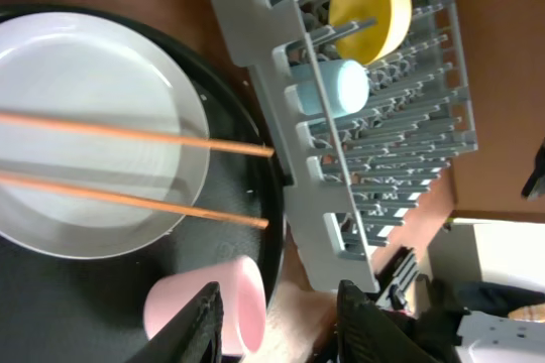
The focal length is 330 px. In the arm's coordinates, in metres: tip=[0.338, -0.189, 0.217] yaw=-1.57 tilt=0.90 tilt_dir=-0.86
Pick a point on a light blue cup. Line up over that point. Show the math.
Light blue cup: pixel (343, 71)
Where the gripper would land: (87, 239)
Error right in the picture ≈ 0.208 m
Error up in the picture ≈ 0.170 m
Picture right, in the arm's axes = (cos(yaw), sin(yaw)) = (cos(-1.57), sin(-1.57)) = (0.001, -1.000)
Picture up, in the arm's axes = (-sin(yaw), cos(yaw)) = (1.000, 0.001)
Move = error right · picture right + error up · picture up = 0.208 · (0.001, -1.000) + 0.170 · (1.000, 0.001) = (0.170, -0.208) m
Goal = tip + move = (0.338, -0.189) + (0.170, -0.208) = (0.508, -0.397) m
Distance to move = √(0.170² + (-0.208)²) = 0.269 m
Lined up before the move (within 0.02 m)? 0.269 ≥ 0.02, so no
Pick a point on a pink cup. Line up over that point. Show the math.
Pink cup: pixel (235, 273)
Where the gripper would land: (87, 239)
Error right in the picture ≈ 0.085 m
Error up in the picture ≈ -0.025 m
Picture right, in the arm's axes = (cos(yaw), sin(yaw)) = (cos(-1.57), sin(-1.57)) = (0.001, -1.000)
Picture up, in the arm's axes = (-sin(yaw), cos(yaw)) = (1.000, 0.001)
Move = error right · picture right + error up · picture up = 0.085 · (0.001, -1.000) + (-0.025) · (1.000, 0.001) = (-0.025, -0.085) m
Goal = tip + move = (0.338, -0.189) + (-0.025, -0.085) = (0.313, -0.274) m
Distance to move = √((-0.025)² + (-0.085)²) = 0.089 m
Lined up before the move (within 0.02 m)? 0.089 ≥ 0.02, so no
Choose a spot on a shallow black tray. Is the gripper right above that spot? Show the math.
Shallow black tray: pixel (51, 309)
Where the gripper would land: (87, 239)
Error right in the picture ≈ -0.019 m
Error up in the picture ≈ -0.052 m
Picture right, in the arm's axes = (cos(yaw), sin(yaw)) = (cos(-1.57), sin(-1.57)) = (0.001, -1.000)
Picture up, in the arm's axes = (-sin(yaw), cos(yaw)) = (1.000, 0.001)
Move = error right · picture right + error up · picture up = -0.019 · (0.001, -1.000) + (-0.052) · (1.000, 0.001) = (-0.052, 0.019) m
Goal = tip + move = (0.338, -0.189) + (-0.052, 0.019) = (0.286, -0.170) m
Distance to move = √((-0.052)² + 0.019²) = 0.055 m
Lined up (within 0.02 m)? 0.055 ≥ 0.02, so no
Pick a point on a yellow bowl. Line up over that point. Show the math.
Yellow bowl: pixel (374, 41)
Where the gripper would land: (87, 239)
Error right in the picture ≈ 0.291 m
Error up in the picture ≈ 0.237 m
Picture right, in the arm's axes = (cos(yaw), sin(yaw)) = (cos(-1.57), sin(-1.57)) = (0.001, -1.000)
Picture up, in the arm's axes = (-sin(yaw), cos(yaw)) = (1.000, 0.001)
Move = error right · picture right + error up · picture up = 0.291 · (0.001, -1.000) + 0.237 · (1.000, 0.001) = (0.237, -0.291) m
Goal = tip + move = (0.338, -0.189) + (0.237, -0.291) = (0.575, -0.480) m
Distance to move = √(0.237² + (-0.291)²) = 0.375 m
Lined up before the move (within 0.02 m)? 0.375 ≥ 0.02, so no
